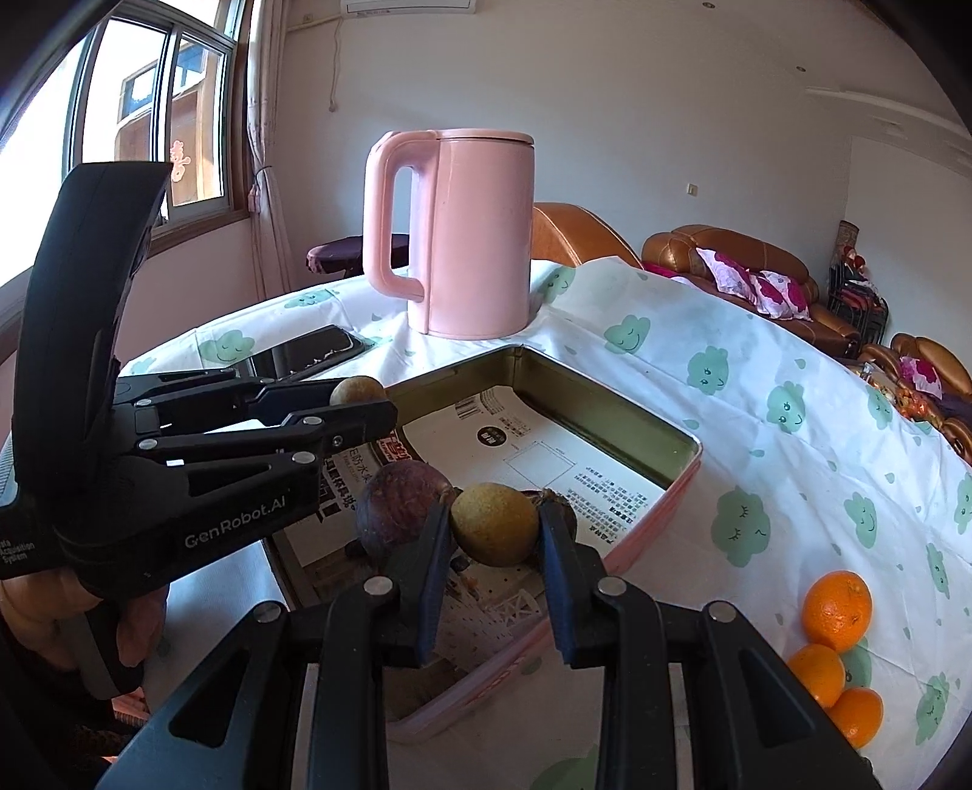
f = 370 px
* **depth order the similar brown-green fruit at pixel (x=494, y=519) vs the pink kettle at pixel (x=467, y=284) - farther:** pink kettle
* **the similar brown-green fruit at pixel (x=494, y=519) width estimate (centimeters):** 2.5
